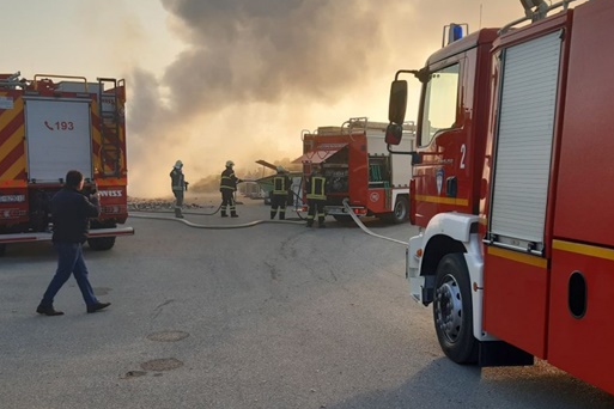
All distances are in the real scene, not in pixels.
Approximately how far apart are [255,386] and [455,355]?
5.30 ft

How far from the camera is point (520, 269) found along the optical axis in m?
4.07

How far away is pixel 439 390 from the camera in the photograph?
4.42 metres

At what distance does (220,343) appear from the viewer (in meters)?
5.56

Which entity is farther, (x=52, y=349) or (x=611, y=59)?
(x=52, y=349)

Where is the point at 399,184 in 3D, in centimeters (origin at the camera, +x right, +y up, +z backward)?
(243, 51, -1725)

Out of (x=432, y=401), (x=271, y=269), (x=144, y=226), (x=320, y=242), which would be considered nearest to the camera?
(x=432, y=401)

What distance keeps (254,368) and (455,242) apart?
1929 millimetres

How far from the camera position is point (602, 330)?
10.9ft

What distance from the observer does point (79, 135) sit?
10903 millimetres

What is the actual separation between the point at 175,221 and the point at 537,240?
14262 millimetres

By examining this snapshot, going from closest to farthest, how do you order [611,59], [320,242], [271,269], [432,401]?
[611,59]
[432,401]
[271,269]
[320,242]

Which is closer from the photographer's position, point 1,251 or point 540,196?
point 540,196

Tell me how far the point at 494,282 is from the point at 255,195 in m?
26.2

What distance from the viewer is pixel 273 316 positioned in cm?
665

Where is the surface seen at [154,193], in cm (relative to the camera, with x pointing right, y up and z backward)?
(-732, 54, -3080)

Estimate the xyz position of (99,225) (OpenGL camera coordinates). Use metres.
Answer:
(-3.71, -0.37, -11.38)

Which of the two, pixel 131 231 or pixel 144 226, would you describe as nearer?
pixel 131 231

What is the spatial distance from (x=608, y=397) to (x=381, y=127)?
1318 cm

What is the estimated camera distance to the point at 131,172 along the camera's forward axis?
96.7 feet

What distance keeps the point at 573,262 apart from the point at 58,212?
520 centimetres

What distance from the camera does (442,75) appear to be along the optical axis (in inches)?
221

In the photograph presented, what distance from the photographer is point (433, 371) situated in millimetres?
4865
